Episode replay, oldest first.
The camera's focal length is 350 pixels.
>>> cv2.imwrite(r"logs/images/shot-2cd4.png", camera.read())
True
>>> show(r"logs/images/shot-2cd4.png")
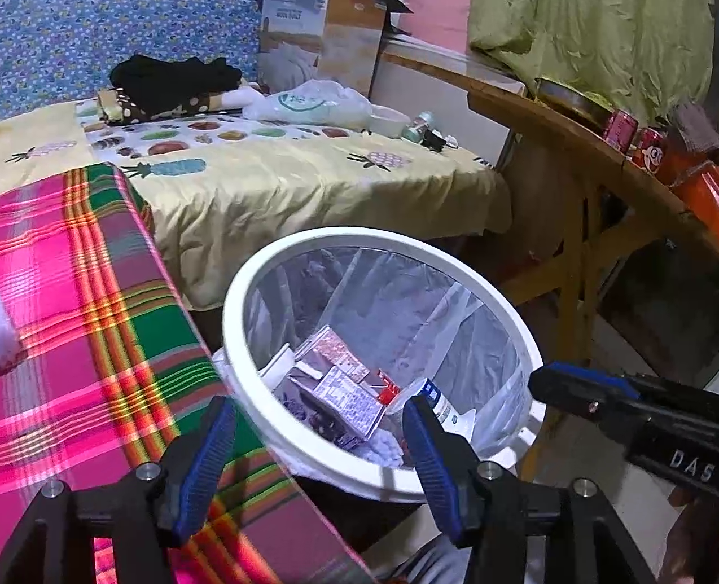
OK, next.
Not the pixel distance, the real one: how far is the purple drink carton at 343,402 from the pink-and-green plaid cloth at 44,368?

8 inches

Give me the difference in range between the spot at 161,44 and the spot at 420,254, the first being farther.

22 inches

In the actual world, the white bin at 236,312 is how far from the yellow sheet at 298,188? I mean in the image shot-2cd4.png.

17 inches

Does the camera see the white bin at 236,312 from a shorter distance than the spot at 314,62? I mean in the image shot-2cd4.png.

yes

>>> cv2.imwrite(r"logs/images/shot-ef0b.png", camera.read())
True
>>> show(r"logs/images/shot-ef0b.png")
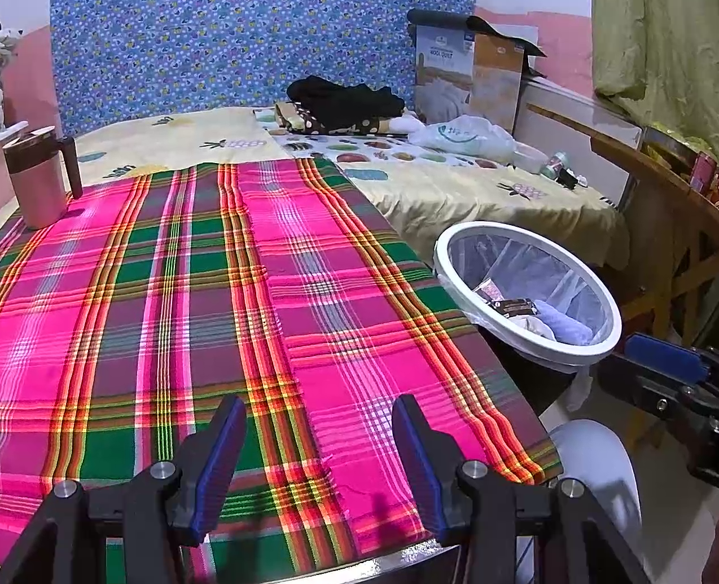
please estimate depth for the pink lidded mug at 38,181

12 inches

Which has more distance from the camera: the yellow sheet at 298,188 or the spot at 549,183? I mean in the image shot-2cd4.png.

the spot at 549,183

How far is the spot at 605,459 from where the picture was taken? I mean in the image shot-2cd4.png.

27 inches

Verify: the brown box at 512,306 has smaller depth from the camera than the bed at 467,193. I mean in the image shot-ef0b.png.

yes

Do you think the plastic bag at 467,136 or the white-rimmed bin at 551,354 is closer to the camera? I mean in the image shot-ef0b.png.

the white-rimmed bin

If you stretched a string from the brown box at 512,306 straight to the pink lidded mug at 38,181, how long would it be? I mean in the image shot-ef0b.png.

24 inches

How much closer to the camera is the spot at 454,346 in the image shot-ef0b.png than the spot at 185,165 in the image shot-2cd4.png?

11 inches

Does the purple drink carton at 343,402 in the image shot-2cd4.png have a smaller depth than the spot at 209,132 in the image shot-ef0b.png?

yes

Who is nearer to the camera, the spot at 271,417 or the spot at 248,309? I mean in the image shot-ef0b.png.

the spot at 271,417

